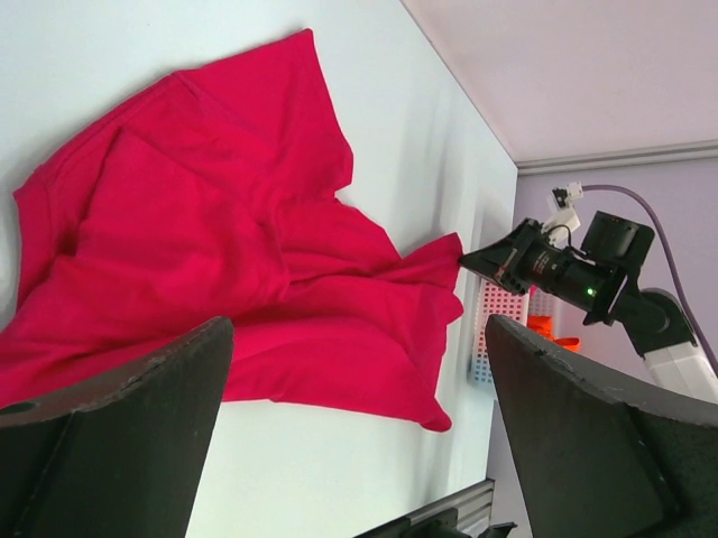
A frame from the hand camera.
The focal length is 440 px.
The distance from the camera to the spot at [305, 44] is 44 cm.
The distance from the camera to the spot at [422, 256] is 63 cm.
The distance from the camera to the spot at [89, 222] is 28 cm.
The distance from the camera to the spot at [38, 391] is 25 cm.
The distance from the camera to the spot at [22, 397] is 25 cm.
